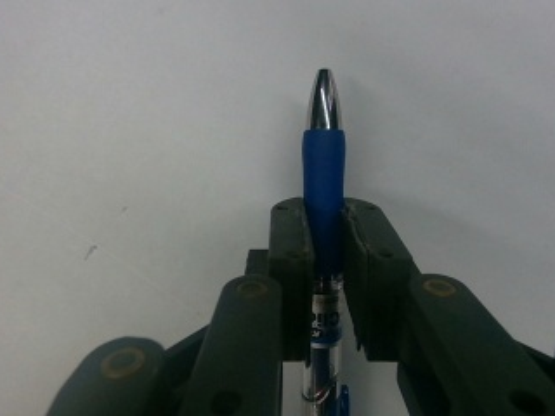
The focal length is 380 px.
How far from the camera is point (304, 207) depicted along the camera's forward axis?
99mm

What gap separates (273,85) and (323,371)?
88 mm

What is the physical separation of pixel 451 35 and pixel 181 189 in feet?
0.33

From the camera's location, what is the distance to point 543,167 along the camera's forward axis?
0.12m

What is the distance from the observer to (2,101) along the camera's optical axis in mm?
131

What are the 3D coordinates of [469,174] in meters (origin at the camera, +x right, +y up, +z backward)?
(0.062, 0.011, -0.119)

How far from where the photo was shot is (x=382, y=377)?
114 mm

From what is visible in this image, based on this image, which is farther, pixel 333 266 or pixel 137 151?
pixel 137 151

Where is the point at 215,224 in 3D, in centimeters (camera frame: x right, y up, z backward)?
(-2.1, -0.6, -12.9)

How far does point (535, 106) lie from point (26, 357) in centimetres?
19.4

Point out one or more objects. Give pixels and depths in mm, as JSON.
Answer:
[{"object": "blue pen", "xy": [323, 170], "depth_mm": 94}]

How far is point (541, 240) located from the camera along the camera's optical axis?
11.9 centimetres

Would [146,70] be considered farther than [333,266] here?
Yes

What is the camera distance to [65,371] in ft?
0.45

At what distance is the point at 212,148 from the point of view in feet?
0.42

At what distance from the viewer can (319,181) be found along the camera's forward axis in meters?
0.09

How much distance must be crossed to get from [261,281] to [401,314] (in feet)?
0.09
